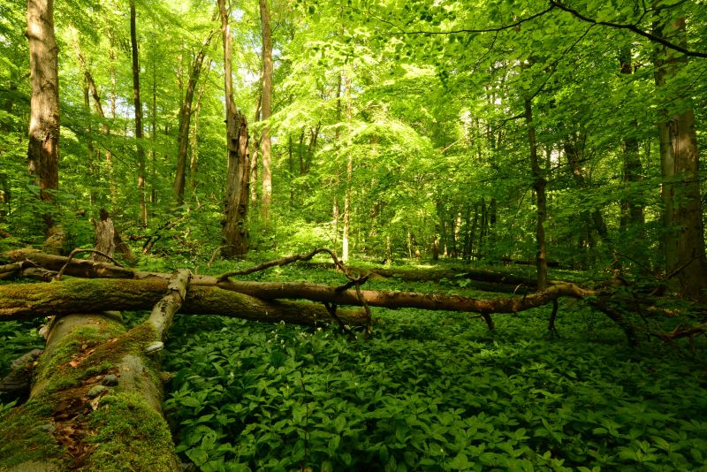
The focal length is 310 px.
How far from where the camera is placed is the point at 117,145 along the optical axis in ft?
34.1

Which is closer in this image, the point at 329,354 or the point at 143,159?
the point at 329,354

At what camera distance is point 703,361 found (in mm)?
4270

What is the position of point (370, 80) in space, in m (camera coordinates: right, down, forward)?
(0.77, -6.93, 13.98)

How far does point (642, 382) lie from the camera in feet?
11.7

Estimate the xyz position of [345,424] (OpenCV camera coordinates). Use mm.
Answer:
(-57, 1438, 2385)

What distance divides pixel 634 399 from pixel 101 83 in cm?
2886

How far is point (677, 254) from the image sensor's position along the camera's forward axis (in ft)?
23.3

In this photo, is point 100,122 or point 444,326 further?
point 100,122

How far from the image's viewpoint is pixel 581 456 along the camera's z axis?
2363 millimetres

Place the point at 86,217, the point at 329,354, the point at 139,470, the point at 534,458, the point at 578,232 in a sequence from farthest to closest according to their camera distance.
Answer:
the point at 578,232 > the point at 86,217 > the point at 329,354 > the point at 534,458 > the point at 139,470

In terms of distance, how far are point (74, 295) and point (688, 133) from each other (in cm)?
1169

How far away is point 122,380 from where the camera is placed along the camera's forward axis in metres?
2.38

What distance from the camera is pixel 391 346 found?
14.8ft

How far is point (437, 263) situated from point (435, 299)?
14.8m

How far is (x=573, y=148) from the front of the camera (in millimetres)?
11531

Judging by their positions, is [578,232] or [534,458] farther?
[578,232]

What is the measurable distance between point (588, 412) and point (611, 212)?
913 inches

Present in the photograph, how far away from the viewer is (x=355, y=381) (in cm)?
319

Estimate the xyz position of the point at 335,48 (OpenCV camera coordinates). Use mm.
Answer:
(-402, -4163, 6938)

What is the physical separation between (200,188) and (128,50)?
9.27 meters

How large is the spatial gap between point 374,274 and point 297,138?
54.5 ft

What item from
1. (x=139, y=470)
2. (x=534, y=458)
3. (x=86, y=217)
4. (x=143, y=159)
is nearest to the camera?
(x=139, y=470)
